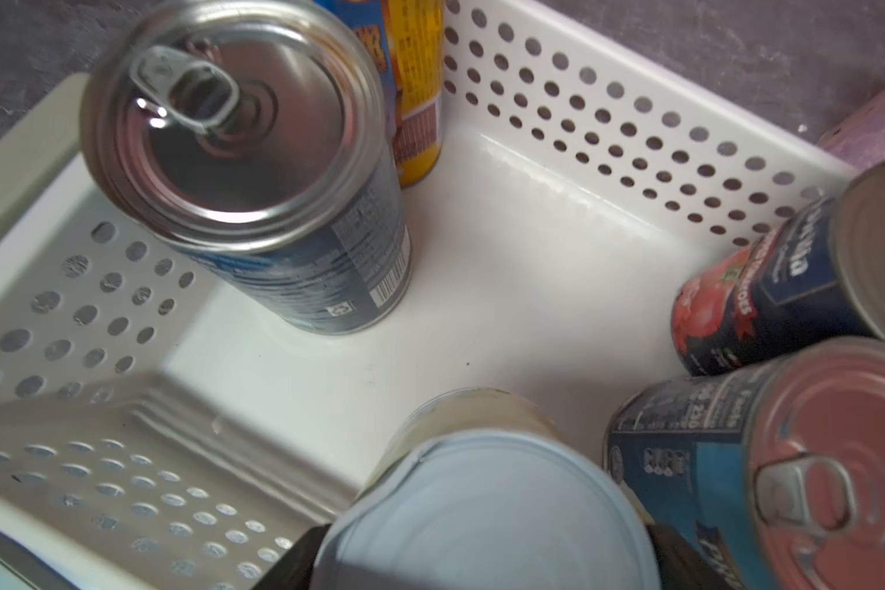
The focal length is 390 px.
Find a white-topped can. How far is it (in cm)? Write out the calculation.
Location: (488, 572)
Opposite edges: (327, 535), (647, 535)
Size in the image = 647 - 327 = 320 px
Physical size: about 6.5 cm
Distance from the camera = focal length * physical size / size in the image = 390 * 6.5 / 320 = 7.9 cm
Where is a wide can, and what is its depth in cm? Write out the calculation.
Location: (232, 111)
Opposite edges: (197, 260), (347, 28)
Size in the image = sqrt((347 - 197)^2 + (260 - 28)^2) = 276 px
Physical size: about 8.3 cm
Distance from the camera = focal length * physical size / size in the image = 390 * 8.3 / 276 = 11.7 cm
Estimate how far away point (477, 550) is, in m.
0.078
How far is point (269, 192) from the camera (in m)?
0.118
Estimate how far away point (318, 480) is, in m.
0.199
